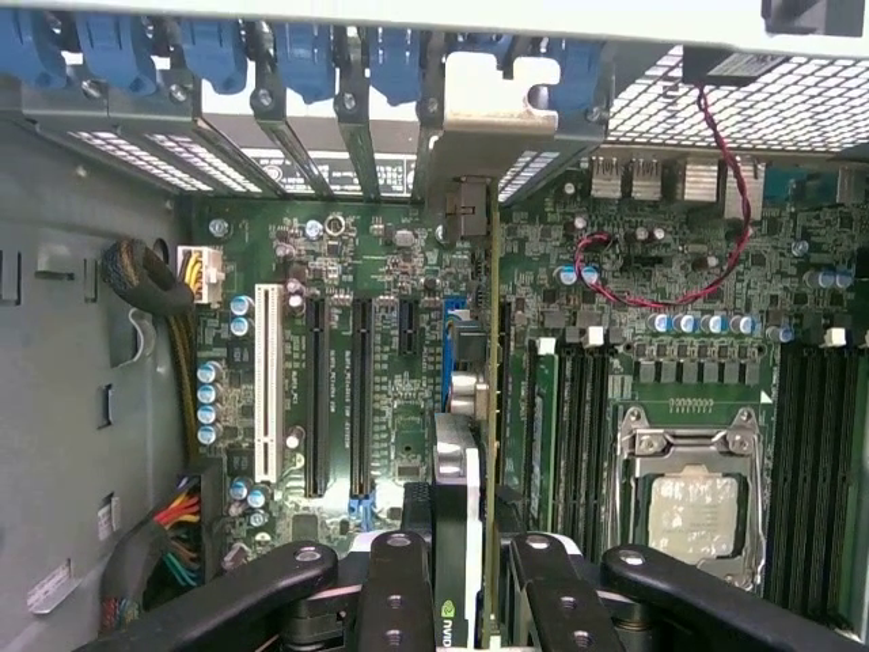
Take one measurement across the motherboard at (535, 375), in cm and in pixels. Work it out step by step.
Physical span ≈ 30.1 cm
Opposite edges: (198, 371), (844, 380)
Span in pixels = √((844 - 198)² + (380 - 371)²) = 646 px
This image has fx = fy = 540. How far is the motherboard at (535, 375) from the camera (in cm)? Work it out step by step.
Depth = focal length × physical span / span in pixels = 540 × 30.1 / 646 = 25.2 cm
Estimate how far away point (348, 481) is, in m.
0.246
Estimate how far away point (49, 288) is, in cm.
15.1
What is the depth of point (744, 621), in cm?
8.0
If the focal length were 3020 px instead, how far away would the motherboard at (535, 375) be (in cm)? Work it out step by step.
Depth = focal length × physical span / span in pixels = 3020 × 30.1 / 646 = 140.7 cm
